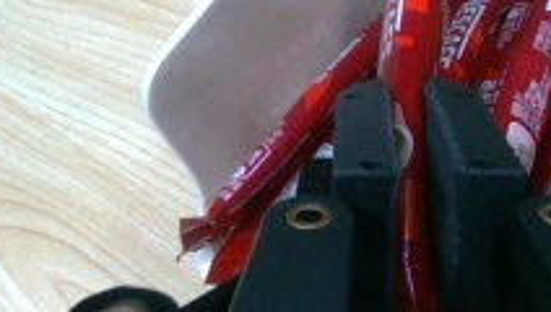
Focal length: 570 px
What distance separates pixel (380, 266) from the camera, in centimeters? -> 8.2 cm.
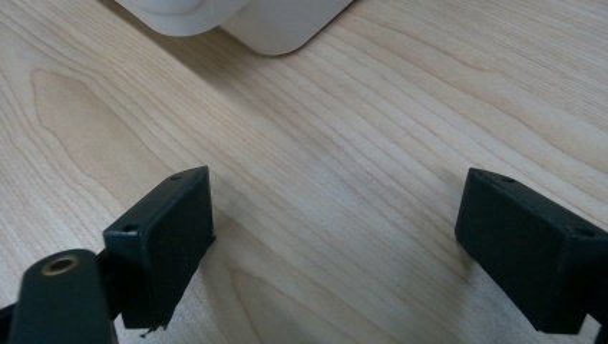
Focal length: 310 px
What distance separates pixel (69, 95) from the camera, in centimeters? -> 12.9 cm.
